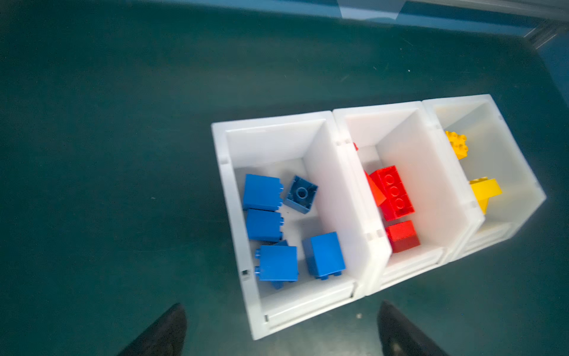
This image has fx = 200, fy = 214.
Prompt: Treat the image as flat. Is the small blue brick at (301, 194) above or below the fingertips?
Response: Above.

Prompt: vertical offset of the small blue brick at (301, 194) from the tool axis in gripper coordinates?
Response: Down 30 millimeters.

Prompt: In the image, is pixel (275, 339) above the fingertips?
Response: Nope.

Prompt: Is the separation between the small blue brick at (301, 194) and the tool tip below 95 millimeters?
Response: Nope.

